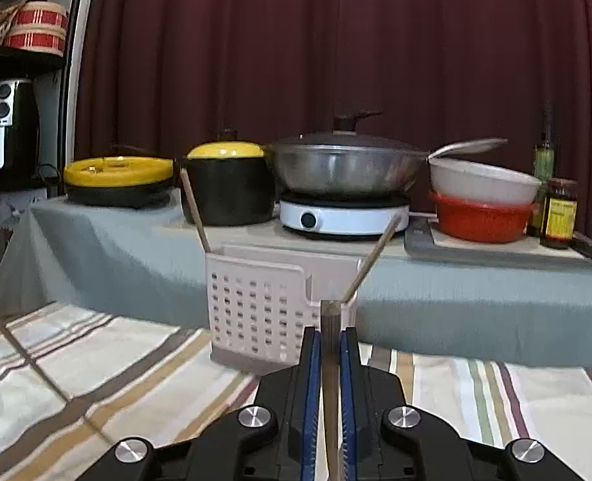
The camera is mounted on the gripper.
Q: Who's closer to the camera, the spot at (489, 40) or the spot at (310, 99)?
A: The spot at (489, 40)
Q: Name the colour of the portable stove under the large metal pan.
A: White
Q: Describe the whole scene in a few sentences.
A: In the foreground, a black gripper holds a thin stick over a striped cloth, where a pale perforated holder has more sticks leaning out of it. Behind it, a raised surface with a grey-blue cover carries pots, a large metal pan on a white portable stove, stacked bowls and a jar. A dark reddish curtain hangs across the background.
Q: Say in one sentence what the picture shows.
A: A gripper holds a thin wooden stick in front of a perforated plastic holder on a striped cloth, with cookware on a raised surface behind it.
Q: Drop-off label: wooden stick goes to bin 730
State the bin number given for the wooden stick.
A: Bin 730
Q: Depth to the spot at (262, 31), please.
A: Approximately 1073 millimeters
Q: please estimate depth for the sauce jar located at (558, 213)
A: Approximately 595 millimeters
